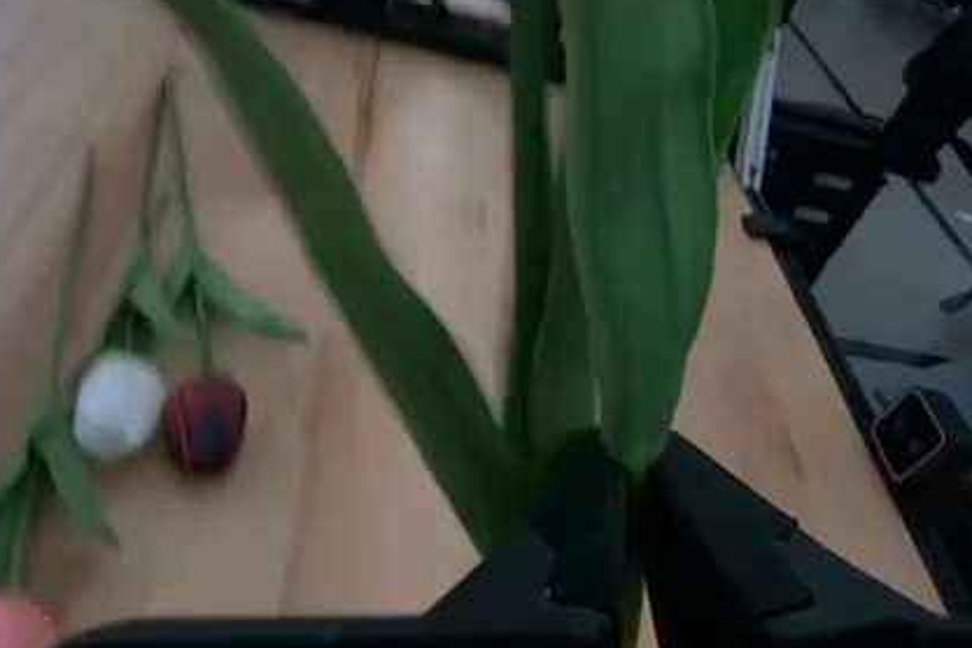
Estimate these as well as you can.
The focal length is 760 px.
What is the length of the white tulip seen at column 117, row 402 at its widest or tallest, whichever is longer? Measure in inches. 1.9 in
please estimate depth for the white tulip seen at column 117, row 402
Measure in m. 0.308 m
